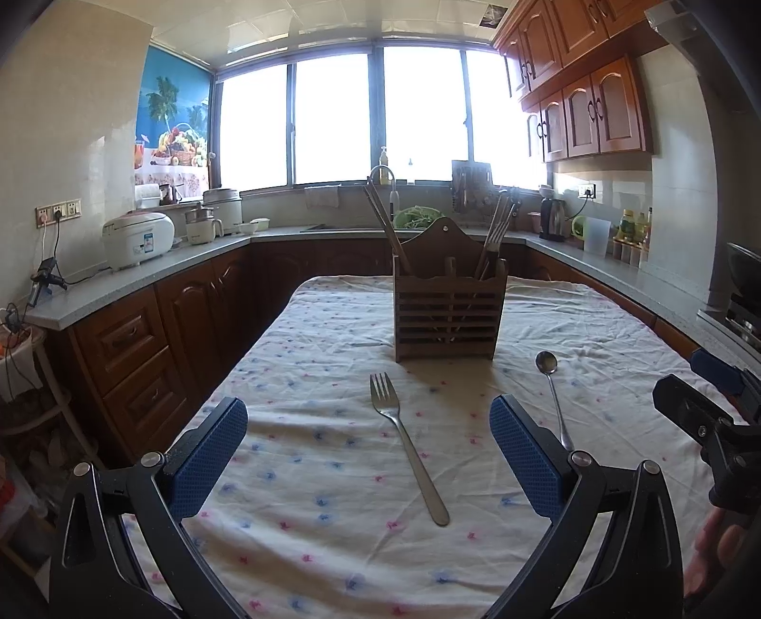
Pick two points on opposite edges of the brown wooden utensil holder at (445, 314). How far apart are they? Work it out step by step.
Physical span ≈ 18.8 cm
Edge pixels: (449, 219), (451, 356)
Span in pixels = √((451 − 449)² + (356 − 219)²) = 137 px
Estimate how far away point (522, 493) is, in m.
0.180
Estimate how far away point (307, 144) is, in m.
1.914
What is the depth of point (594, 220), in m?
0.889
